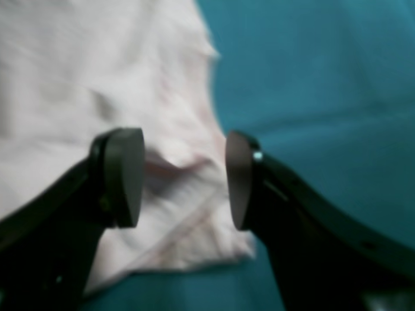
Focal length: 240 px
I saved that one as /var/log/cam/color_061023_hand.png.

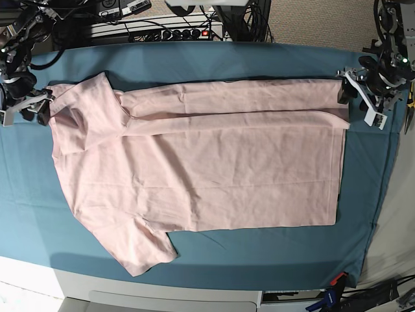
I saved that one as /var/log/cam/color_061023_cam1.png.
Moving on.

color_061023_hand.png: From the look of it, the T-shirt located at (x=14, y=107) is 0.21 m from the camera.
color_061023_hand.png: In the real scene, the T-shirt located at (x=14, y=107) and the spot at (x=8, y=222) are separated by 0.22 m, point to point.
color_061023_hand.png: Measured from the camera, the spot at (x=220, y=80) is 0.21 m away.
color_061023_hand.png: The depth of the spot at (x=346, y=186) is 0.19 m.
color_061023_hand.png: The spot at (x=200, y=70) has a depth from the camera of 0.21 m.
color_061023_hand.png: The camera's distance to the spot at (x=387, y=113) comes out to 0.20 m.
